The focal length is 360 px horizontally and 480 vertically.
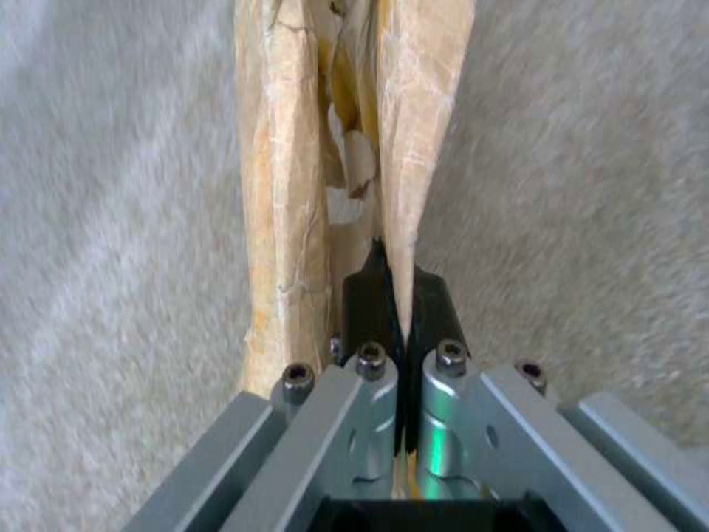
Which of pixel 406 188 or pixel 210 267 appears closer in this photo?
pixel 406 188

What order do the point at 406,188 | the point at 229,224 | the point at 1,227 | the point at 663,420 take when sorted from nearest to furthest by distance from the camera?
the point at 406,188, the point at 663,420, the point at 229,224, the point at 1,227

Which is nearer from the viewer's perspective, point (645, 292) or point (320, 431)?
point (320, 431)

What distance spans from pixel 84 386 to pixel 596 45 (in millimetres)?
376

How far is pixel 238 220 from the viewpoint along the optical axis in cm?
24.2

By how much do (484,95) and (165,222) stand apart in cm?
22.1

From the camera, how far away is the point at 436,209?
216 mm

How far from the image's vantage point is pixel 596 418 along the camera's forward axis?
0.073 meters

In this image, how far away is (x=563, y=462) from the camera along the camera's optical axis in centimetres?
6.4

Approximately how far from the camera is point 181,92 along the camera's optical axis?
0.833 feet

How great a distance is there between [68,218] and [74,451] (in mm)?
130

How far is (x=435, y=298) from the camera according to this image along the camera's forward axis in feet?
0.380

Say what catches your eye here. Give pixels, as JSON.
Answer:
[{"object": "bag", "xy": [284, 185]}]

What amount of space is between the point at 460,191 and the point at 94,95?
0.893 feet

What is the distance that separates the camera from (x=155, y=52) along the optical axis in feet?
0.849

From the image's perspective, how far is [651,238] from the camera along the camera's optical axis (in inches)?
7.61

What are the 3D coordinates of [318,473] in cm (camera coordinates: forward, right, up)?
(6.6, -0.7, -2.8)

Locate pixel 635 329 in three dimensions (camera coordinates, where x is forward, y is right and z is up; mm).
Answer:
(194, 151, -25)
